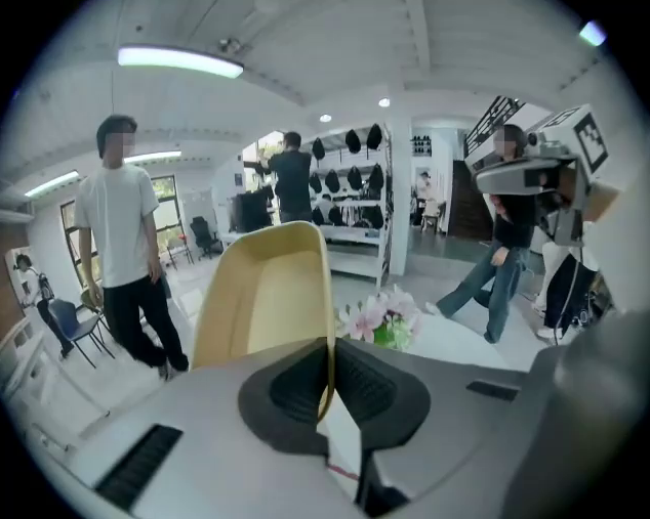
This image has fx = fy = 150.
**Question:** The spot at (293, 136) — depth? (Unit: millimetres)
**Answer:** approx. 1366mm

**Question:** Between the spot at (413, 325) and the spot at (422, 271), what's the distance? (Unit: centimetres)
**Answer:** approx. 228.7cm

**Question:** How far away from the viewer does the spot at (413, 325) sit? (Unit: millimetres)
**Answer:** approx. 279mm

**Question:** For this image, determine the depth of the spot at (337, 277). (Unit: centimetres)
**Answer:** approx. 233.2cm

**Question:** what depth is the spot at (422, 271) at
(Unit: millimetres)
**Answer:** approx. 2143mm

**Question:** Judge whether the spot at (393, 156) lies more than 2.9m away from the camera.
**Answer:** no

